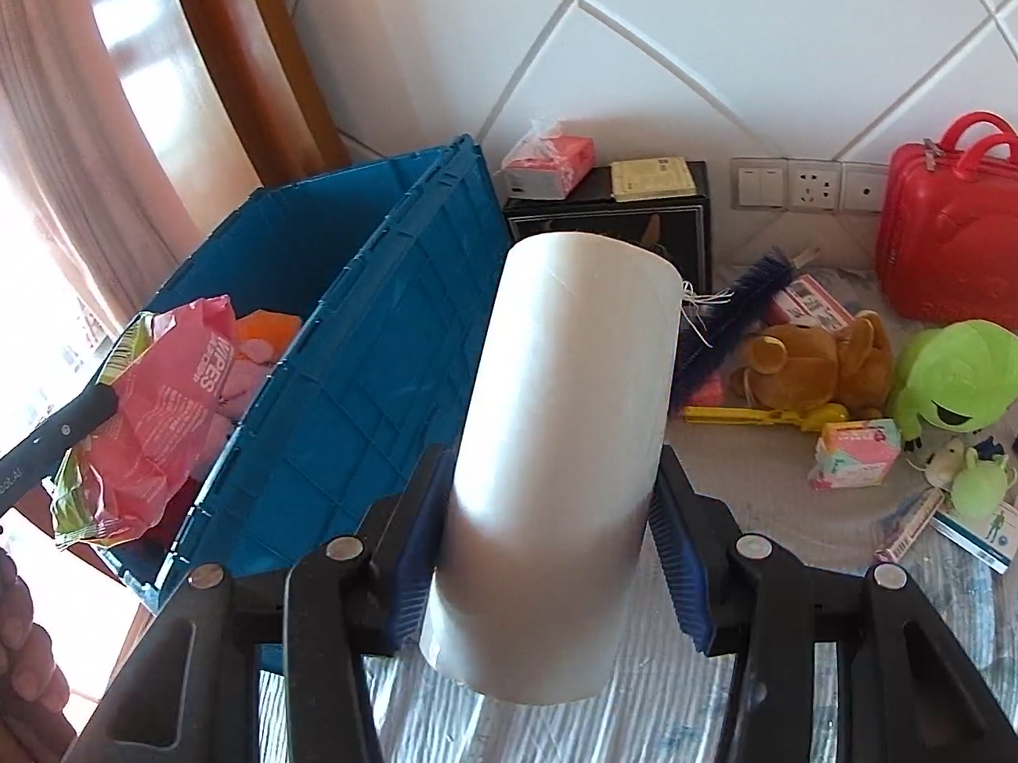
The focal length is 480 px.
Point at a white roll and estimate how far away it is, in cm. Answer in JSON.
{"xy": [564, 430], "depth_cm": 9.3}
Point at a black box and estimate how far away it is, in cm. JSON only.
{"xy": [673, 228], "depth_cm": 59.6}
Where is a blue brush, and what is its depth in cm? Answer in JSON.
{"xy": [721, 323], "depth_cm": 54.9}
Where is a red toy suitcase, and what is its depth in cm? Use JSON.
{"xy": [938, 257], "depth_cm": 44.9}
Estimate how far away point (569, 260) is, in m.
0.104
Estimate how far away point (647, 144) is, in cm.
65.1
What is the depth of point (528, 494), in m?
0.091
